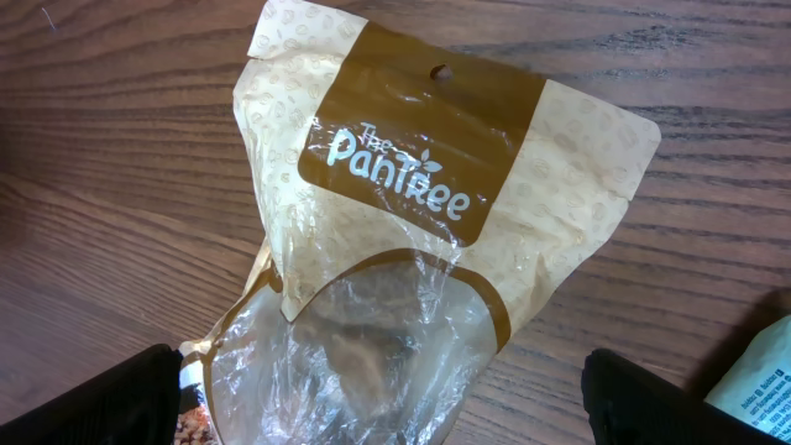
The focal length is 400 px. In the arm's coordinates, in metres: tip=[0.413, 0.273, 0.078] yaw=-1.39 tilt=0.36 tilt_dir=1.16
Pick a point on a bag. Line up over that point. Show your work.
Bag: pixel (420, 211)
Where the gripper would land: (439, 280)
Gap right in the image ≈ -0.006 m
Gap up in the image ≈ 0.027 m
Image right, in the arm's axes = (cos(yaw), sin(yaw)) = (cos(-1.39), sin(-1.39)) = (0.180, -0.984)
Image up, in the arm's axes = (-sin(yaw), cos(yaw)) = (0.984, 0.180)
Move = gap right × image right + gap up × image up = -0.006 × (0.180, -0.984) + 0.027 × (0.984, 0.180) = (0.025, 0.011) m
Target = tip + move = (0.413, 0.273) + (0.025, 0.011) = (0.438, 0.284) m
Distance to move = √(0.025² + 0.011²) = 0.027 m
Lined up already (within 0.02 m)? 0.027 ≥ 0.02, so no
